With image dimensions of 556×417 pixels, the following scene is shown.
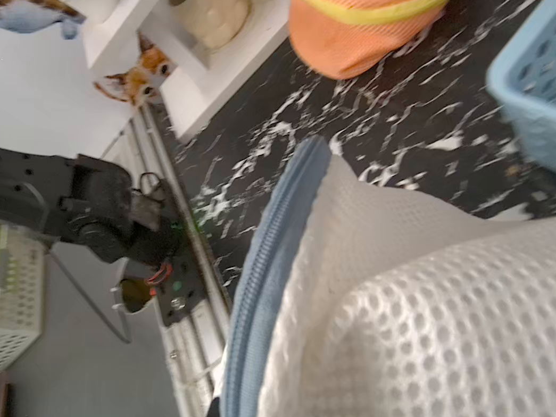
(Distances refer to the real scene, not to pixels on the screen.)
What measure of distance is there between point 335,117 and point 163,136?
311mm

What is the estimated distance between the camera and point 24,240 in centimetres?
63.6

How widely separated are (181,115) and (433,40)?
0.34 meters

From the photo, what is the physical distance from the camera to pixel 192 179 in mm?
485

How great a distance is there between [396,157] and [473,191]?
0.224ft

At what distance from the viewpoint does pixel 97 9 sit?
413 mm

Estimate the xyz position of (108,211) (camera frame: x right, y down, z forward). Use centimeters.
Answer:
(-17.4, 0.3, 34.8)

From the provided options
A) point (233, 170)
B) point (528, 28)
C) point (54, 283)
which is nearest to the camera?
point (528, 28)

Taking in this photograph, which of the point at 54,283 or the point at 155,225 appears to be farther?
the point at 54,283

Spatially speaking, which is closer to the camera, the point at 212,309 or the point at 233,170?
the point at 212,309

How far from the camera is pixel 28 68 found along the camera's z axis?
0.54 metres

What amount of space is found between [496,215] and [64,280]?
0.62 m

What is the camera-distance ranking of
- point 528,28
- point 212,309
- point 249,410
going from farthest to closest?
point 212,309 > point 528,28 > point 249,410

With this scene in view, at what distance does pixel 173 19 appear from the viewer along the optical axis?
18.76 inches

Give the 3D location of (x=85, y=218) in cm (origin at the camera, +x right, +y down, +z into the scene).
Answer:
(-18.9, 0.9, 33.2)

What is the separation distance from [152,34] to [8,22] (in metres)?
0.23

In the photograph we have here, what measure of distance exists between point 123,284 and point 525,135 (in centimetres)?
45.5

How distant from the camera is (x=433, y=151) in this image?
311 mm

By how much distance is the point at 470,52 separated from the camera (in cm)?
32.5

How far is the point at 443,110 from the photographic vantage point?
1.050 ft

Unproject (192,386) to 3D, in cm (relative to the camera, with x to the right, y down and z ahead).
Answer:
(-9.0, 17.1, 35.9)

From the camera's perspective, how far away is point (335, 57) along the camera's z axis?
37.1 cm

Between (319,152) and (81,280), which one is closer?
(319,152)
